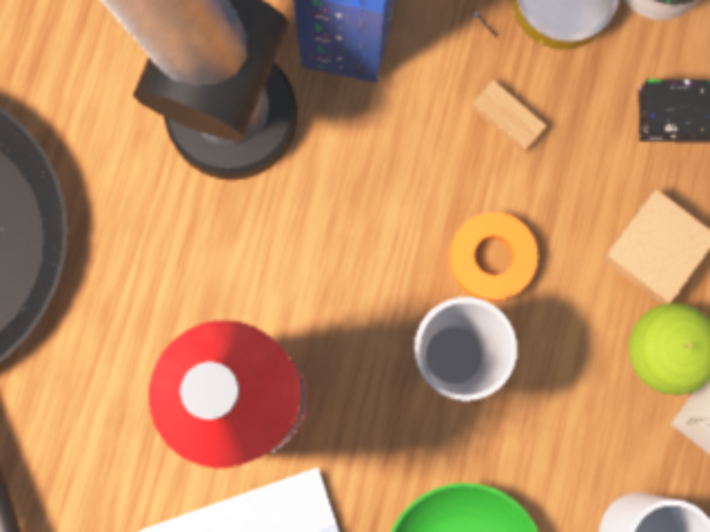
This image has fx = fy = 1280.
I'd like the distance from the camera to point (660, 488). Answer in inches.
39.6 inches
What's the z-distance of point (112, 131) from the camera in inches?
40.8 inches
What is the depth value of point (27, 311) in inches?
39.2 inches
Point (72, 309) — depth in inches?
40.1 inches
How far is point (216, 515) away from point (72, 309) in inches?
7.7 inches
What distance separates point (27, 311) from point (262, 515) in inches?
9.3 inches
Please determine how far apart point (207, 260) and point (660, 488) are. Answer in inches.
15.7 inches
